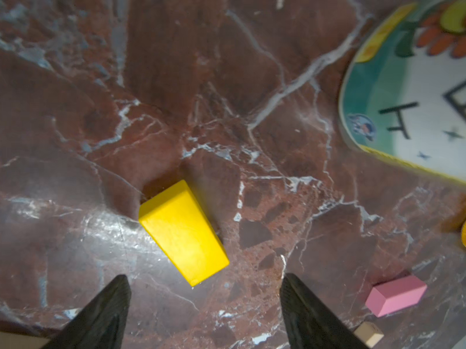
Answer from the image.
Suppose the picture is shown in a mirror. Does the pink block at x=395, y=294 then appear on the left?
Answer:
yes
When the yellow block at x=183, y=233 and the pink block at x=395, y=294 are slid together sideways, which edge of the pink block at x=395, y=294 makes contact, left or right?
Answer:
left
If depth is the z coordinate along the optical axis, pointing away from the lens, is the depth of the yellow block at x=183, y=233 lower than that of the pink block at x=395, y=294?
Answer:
yes
